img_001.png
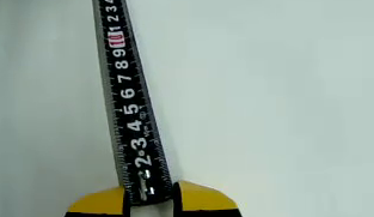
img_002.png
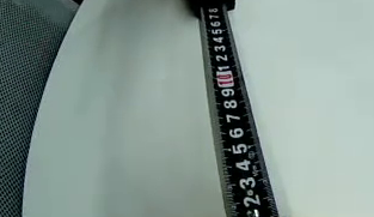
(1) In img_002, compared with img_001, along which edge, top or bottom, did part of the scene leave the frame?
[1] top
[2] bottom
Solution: [2] bottom
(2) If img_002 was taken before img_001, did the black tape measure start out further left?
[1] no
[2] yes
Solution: [1] no
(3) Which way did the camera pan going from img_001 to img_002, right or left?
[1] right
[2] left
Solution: [2] left
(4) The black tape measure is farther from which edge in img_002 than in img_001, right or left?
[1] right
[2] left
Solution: [2] left
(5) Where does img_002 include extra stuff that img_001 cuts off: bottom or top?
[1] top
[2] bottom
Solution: [1] top
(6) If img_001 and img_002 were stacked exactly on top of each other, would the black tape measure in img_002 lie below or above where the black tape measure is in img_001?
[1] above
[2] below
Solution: [2] below
